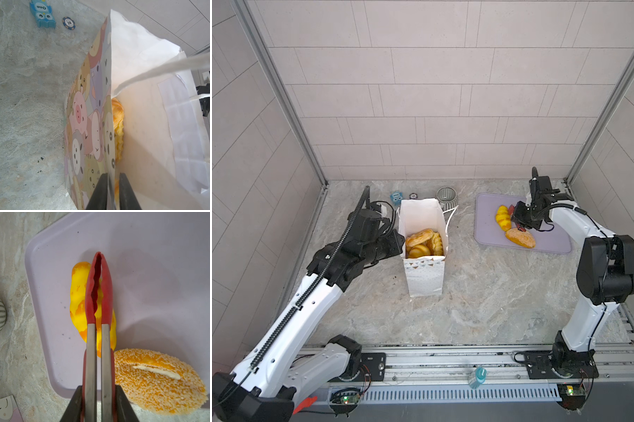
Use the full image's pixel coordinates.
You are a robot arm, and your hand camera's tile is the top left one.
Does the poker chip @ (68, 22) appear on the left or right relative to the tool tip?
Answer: Confirmed: left.
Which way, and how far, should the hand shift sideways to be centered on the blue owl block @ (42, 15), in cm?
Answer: I'd say 19.5 cm to the left.
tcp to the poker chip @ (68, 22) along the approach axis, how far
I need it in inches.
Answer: 15.2 in along the approach axis.
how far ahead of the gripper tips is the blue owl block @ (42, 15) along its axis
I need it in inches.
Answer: 13.4 in ahead.
